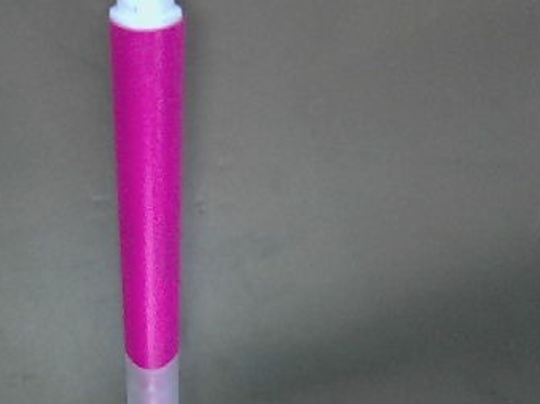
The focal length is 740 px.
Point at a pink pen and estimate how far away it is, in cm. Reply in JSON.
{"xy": [147, 21], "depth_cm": 14.9}
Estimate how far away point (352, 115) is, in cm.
17.5
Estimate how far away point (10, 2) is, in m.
0.157
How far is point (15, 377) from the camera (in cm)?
21.9
